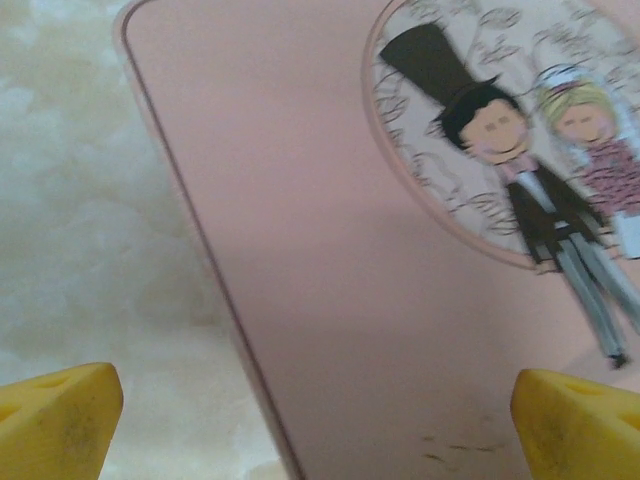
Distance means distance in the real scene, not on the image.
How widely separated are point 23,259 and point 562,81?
0.743 feet

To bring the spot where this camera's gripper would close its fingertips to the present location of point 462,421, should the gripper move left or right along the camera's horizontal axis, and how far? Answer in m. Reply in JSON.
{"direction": "right", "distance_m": 0.038}

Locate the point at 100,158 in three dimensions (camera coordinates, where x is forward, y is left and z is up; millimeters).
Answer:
(191, 104, 41)

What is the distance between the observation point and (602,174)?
125mm

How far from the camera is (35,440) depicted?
0.068m

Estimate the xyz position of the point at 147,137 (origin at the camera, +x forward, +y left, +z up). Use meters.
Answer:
(0.198, 0.084, 0.053)

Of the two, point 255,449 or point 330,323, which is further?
point 255,449

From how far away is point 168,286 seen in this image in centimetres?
17.9

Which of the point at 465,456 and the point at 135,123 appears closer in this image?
the point at 465,456

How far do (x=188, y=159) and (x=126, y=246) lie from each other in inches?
3.39

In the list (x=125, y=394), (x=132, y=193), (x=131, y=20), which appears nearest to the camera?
(x=131, y=20)

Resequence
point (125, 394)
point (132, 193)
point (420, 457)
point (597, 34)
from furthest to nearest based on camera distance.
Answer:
1. point (132, 193)
2. point (125, 394)
3. point (597, 34)
4. point (420, 457)

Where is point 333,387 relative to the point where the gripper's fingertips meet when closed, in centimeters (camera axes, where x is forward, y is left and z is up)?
(0.6, -0.4, -0.2)

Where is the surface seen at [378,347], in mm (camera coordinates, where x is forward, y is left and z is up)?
(104, -17, -27)

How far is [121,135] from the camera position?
196mm

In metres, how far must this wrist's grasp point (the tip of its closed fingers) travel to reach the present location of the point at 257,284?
0.030

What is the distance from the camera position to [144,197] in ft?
0.619

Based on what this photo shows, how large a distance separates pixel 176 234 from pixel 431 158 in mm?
122

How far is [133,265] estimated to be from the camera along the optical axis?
7.06 inches

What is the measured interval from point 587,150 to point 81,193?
207mm

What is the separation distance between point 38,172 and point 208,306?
10.3cm

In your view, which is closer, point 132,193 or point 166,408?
point 166,408

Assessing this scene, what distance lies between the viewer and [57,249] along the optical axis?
0.577ft

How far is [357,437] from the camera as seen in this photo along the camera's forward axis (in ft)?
0.318

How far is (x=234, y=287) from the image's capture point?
10.3 centimetres

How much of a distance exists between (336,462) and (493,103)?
11.7 centimetres

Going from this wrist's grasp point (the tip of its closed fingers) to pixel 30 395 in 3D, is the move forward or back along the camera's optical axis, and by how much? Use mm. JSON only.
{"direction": "back", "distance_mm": 19}
